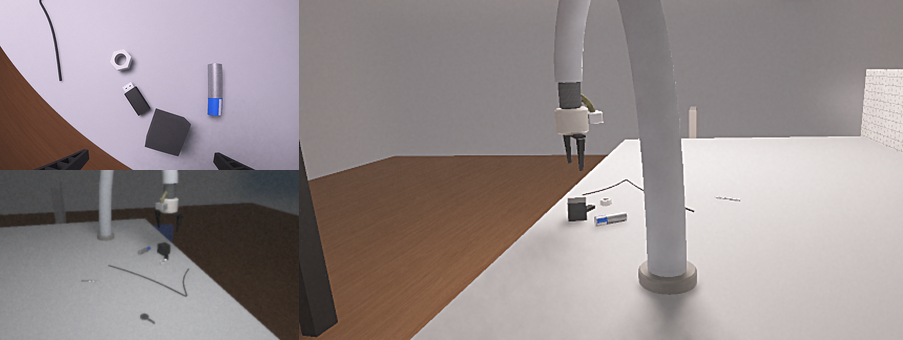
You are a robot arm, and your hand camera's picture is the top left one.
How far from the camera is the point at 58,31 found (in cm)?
21.5

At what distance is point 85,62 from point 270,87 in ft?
1.019

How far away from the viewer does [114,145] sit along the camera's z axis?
8.22 inches

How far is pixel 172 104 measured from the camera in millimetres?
207

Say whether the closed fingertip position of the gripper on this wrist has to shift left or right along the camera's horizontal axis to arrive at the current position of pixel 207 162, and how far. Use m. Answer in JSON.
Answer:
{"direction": "right", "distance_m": 0.091}

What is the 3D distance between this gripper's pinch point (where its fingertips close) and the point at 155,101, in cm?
11.9

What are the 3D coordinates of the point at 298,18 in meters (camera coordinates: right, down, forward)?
(0.347, -0.154, 0.201)

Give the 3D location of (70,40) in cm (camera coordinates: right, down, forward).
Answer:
(-12.9, -7.2, 21.4)

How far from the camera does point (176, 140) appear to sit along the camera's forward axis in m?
0.164

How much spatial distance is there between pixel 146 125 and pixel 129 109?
3.3cm

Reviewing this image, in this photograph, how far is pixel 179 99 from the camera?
0.207 m

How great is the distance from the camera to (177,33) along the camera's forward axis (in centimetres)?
20.9

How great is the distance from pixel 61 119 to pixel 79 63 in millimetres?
1020

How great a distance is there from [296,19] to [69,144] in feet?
4.578

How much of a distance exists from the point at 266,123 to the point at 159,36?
23.6cm

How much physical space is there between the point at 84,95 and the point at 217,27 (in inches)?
9.04

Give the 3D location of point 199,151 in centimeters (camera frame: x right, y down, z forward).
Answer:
(7.6, 10.1, 20.5)

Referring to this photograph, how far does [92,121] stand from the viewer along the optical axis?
0.210 meters

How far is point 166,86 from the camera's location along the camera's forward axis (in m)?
0.208

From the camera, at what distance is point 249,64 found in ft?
0.671

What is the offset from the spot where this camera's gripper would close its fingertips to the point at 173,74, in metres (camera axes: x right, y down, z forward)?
(0.032, -0.064, 0.116)
